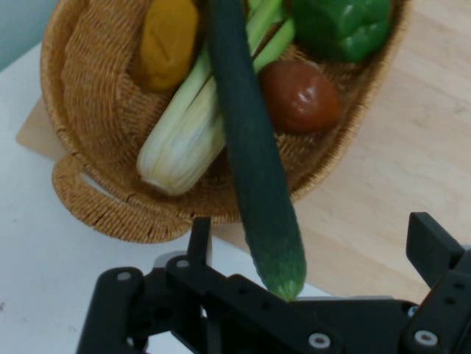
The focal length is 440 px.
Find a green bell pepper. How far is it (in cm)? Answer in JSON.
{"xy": [342, 26], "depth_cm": 37.2}
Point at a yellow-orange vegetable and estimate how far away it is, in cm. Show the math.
Pixel: (165, 40)
Edges: (141, 38), (194, 51)
Span in the image = √((194 - 141)² + (51 - 38)²) = 55 px
True span ≈ 4.5 cm
Depth = focal length · true span / span in the image = 440 · 4.5 / 55 = 36.0 cm
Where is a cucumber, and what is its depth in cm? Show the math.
Pixel: (254, 155)
Edges: (227, 155), (275, 143)
Span in the image = √((275 - 227)² + (155 - 143)²) = 49 px
True span ≈ 3.7 cm
Depth = focal length · true span / span in the image = 440 · 3.7 / 49 = 33.2 cm
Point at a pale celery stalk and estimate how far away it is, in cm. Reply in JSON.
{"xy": [187, 140], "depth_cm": 37.5}
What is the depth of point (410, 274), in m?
0.418
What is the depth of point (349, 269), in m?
0.414
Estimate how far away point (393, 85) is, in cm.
45.9
